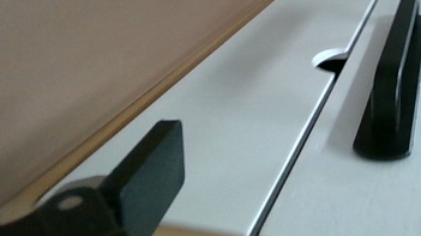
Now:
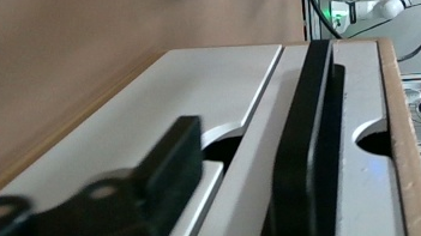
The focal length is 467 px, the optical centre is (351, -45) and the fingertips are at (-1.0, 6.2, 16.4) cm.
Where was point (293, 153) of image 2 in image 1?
[389, 68]
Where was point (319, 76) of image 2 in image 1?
[408, 21]
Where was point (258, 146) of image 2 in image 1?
[359, 67]
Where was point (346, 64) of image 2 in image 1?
out of view
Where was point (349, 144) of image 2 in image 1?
out of view
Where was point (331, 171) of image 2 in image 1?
[411, 90]
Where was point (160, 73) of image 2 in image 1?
[282, 7]
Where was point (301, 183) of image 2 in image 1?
[392, 91]
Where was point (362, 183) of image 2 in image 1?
out of view
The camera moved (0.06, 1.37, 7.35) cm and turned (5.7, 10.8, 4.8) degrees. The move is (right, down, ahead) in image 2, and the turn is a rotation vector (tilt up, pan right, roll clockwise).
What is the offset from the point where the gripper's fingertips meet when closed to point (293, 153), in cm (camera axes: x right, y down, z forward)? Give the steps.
In image 1: (389, 68)
Lens distortion: small
Without the rotation = (389, 68) rotated by (-5.7, -10.8, -4.8) degrees = (312, 119)
Shift in y = 119 - 153 = -34 px
Pixels from centre = 119 - (-45) = 164 px
Depth = (focal length · move down - pixels from centre · move ahead) / shift = (467 · 1.37 - 164 · 7.35) / (-34) = (639.79 - 1205.4) / (-34) = -565.61 / (-34) = 16.6 cm
Right of the camera = (x - centre x) · depth / focal length = (293 - 351) · 16.6 / 467 = -2.1 cm
Down from the camera = (y - centre y) · depth / focal length = (153 - (-45)) · 16.6 / 467 = 7.0 cm
Offset = (right, down, depth) - fingertips = (-2.1, 7.0, 16.6) - (-1.0, 6.2, 16.4) = (-1.1, 0.8, 0.2) cm
Is that point where the fingertips would close? yes
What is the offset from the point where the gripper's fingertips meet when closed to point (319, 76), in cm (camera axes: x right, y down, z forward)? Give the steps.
In image 1: (408, 21)
Lens distortion: small
Without the rotation = (408, 21) rotated by (-5.7, -10.8, -4.8) degrees = (327, 67)
Shift in y = 67 - 76 = -9 px, too small to triangulate
Estimated depth ≈ 23.9 cm
Right of the camera = (x - centre x) · depth / focal length = (319 - 351) · 23.9 / 467 = -1.6 cm
Down from the camera = (y - centre y) · depth / focal length = (76 - (-45)) · 23.9 / 467 = 6.2 cm
Offset = (right, down, depth) - fingertips = (-1.6, 6.2, 23.9) - (-1.0, 6.2, 16.4) = (-0.6, 0.0, 7.5) cm
Is that point where the fingertips would close? no
